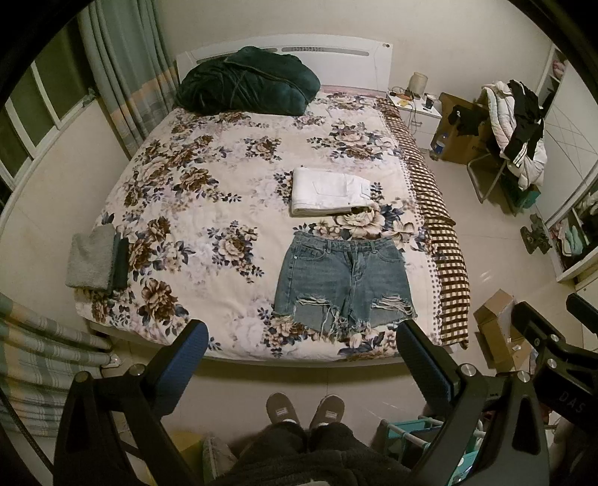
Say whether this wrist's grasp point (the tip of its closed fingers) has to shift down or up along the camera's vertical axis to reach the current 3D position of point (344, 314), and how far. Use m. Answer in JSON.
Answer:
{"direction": "down", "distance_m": 0.162}

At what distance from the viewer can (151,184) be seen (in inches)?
38.61

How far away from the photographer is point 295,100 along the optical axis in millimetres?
1222

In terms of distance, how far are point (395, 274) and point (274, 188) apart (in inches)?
23.37

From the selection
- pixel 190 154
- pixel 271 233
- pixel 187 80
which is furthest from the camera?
pixel 187 80

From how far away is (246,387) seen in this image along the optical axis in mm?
987

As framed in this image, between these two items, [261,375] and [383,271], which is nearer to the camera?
[383,271]

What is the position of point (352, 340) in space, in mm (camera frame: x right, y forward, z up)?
(167, 685, -278)

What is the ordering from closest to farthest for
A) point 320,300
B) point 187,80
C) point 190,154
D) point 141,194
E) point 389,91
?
1. point 320,300
2. point 141,194
3. point 190,154
4. point 187,80
5. point 389,91

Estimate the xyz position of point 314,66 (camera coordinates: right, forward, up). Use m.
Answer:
(0.111, 1.406, 1.522)

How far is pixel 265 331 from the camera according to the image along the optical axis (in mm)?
698

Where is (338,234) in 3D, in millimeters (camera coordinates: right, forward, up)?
(138, 828, 67)

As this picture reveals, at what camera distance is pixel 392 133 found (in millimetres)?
1176

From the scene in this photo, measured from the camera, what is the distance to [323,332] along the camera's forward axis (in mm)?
694

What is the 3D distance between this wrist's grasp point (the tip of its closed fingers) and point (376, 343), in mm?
656

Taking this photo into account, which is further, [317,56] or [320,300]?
[317,56]

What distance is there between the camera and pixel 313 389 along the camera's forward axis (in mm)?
990

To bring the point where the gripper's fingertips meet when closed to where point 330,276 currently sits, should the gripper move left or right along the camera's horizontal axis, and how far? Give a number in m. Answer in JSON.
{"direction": "right", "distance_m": 0.101}

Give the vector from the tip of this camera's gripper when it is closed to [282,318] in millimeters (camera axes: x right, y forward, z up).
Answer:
(-58, 586, -175)

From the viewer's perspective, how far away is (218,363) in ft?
3.38

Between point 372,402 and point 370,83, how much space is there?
2311 millimetres

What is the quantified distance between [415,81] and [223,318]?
229.0 cm

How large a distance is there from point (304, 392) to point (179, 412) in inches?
27.78

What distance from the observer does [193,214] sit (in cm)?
88.9

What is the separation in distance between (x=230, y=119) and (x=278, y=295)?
3.856 ft

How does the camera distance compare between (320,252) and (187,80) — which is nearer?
(320,252)

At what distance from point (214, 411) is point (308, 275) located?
0.89 metres
